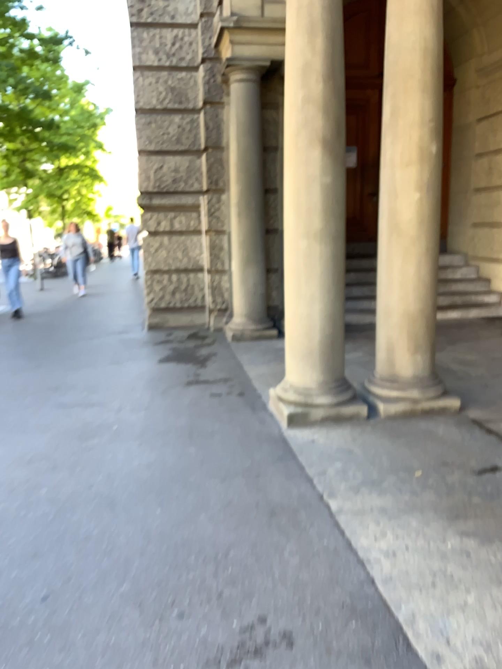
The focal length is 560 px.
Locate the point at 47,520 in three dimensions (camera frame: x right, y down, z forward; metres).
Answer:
(-1.00, 0.91, 2.75)

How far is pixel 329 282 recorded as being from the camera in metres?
3.82

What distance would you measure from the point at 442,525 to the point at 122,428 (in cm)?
225

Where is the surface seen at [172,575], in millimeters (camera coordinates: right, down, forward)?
(-319, 973, 2264)

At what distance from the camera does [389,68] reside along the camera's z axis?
3.71 meters

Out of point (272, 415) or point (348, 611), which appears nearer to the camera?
point (348, 611)

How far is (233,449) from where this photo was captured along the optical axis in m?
3.50

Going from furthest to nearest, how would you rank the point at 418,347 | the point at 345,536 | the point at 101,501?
the point at 418,347, the point at 101,501, the point at 345,536

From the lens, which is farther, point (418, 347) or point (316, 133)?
point (418, 347)

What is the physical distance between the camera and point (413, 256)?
150 inches

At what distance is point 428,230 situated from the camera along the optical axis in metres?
3.79

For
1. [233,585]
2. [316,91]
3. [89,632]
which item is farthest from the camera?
[316,91]

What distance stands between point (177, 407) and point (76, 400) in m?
0.91

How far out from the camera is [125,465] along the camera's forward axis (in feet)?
10.9

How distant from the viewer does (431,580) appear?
2.15 metres

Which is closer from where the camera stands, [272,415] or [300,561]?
[300,561]

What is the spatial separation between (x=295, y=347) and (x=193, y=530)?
1.62 m

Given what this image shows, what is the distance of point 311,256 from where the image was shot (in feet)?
12.2

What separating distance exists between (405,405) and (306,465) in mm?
1074

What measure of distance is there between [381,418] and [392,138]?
6.18 feet

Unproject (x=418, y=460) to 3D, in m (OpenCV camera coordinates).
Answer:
(0.95, 0.73, 3.22)

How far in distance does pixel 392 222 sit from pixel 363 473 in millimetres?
1748

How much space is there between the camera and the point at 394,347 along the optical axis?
13.2ft
